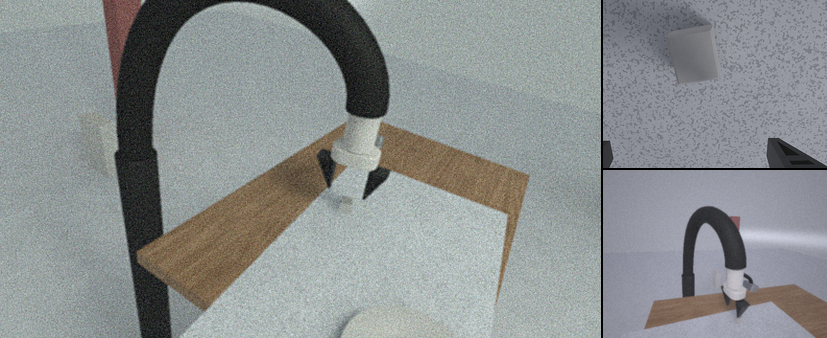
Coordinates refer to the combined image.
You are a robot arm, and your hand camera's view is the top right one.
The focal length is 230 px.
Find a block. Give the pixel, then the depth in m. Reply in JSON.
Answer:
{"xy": [694, 54], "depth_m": 0.120}

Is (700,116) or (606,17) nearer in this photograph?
(606,17)

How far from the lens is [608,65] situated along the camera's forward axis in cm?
14.7

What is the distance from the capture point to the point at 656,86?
0.500 ft

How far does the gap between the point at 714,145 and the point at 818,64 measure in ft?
0.302

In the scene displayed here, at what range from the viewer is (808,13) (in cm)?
13.7

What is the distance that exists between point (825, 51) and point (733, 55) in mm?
59

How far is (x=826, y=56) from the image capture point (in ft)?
0.480

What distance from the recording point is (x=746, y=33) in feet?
0.463

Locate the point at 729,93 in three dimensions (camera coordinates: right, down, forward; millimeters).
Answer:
(10, 6, 154)

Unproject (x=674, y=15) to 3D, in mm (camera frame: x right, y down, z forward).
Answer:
(-25, -42, 137)

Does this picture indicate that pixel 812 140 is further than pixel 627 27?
Yes

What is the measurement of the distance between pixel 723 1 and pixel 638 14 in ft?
0.170

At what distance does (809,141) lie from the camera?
168mm

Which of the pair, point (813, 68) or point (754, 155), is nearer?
point (813, 68)

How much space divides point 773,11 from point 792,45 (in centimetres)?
2.5

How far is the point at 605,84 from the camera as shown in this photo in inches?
5.97

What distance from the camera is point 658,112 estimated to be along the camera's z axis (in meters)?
0.159
